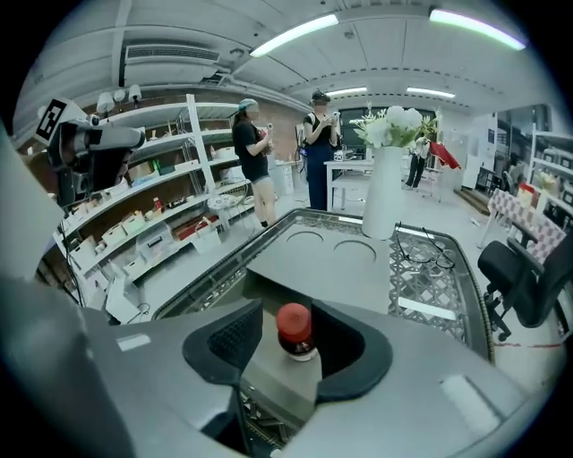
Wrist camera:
**Question:** Between the surface at column 167, row 206 and the surface at column 347, row 159, which is further from where the shot was taken?
**Answer:** surface at column 167, row 206

**Question:** What is the depth separation between the surface at column 186, row 246 and the surface at column 274, row 118, the farther of the two? Measure in m. Leave out the unit.
**Answer:** 1.17

**Question:** 2.9 meters: is the surface at column 320, row 193 farther than that from the camera? Return a boolean.
**Answer:** False

